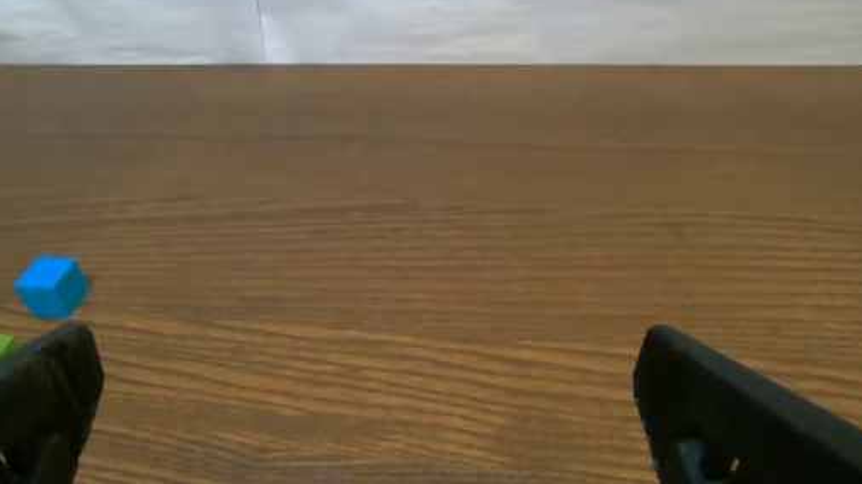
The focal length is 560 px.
[request] To find the blue cube at [51, 285] in a copy of this photo rotated 180 degrees, should you look on the right or left?
[reply] right
[request] If a crop mistakenly cut the blue cube at [51, 285] out of the photo, which half was kept, left or right?
[reply] right
